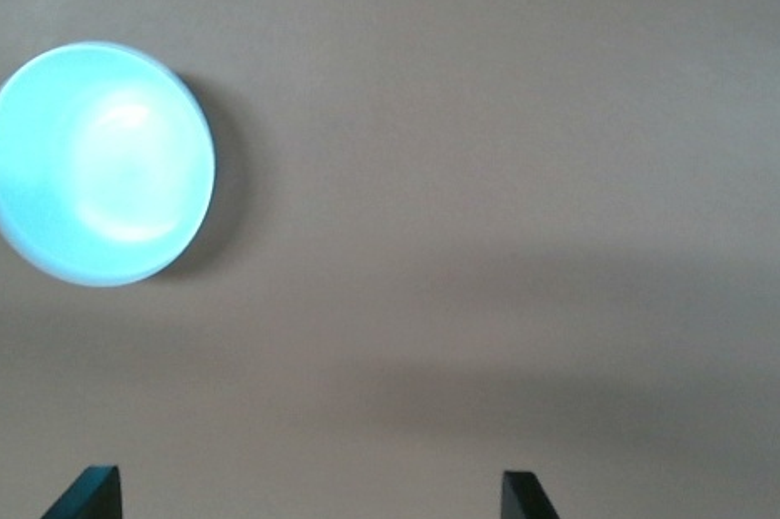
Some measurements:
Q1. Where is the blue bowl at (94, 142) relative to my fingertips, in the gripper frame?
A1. left 13.5 cm, up 9.6 cm, forward 20.8 cm

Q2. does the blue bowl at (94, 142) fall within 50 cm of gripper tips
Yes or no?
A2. yes

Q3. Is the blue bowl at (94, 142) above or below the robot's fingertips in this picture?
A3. above

